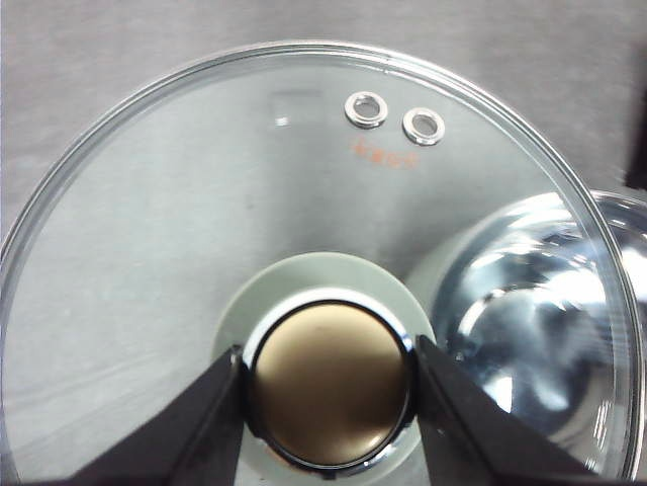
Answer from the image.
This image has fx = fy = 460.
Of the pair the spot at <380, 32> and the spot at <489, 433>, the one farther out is the spot at <380, 32>.
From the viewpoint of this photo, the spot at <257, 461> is 11.8 cm away.
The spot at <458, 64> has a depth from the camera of 49.9 cm.
